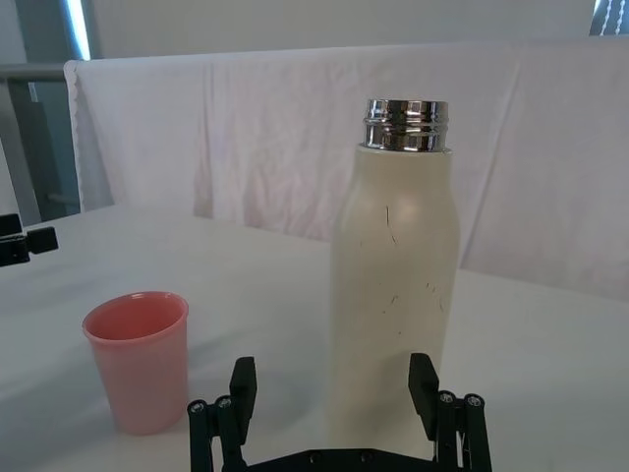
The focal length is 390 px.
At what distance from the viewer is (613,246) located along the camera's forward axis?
1.657 ft

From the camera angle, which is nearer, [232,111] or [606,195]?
[606,195]

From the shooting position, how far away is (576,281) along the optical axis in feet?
1.757

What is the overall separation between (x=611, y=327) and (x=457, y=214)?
24.1cm

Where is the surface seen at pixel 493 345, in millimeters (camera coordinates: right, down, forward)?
(173, 102, 379)

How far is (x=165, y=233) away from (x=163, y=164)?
238mm

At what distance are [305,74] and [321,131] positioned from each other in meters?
0.097

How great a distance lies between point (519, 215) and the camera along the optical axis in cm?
54.6

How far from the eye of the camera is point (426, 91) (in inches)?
22.05

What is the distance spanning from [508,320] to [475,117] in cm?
28.3

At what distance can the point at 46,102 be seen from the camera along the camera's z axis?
1.101 metres

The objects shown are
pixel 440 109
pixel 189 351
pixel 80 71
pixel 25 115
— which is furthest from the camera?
pixel 25 115

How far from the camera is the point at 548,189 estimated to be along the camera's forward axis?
0.521m

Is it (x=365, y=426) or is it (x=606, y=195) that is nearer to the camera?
(x=365, y=426)

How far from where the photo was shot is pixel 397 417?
0.207 meters

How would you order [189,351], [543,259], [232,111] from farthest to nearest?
[232,111], [543,259], [189,351]

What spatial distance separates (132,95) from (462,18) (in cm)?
69.9

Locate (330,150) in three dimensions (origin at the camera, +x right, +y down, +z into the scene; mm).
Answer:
(22, -155, 660)

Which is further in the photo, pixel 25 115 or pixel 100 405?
pixel 25 115

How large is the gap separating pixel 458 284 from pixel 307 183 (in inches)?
12.67

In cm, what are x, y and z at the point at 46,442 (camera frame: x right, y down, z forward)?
(-18.6, 13.8, 26.4)

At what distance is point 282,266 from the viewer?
1.836 feet

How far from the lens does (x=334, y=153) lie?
65.9 centimetres
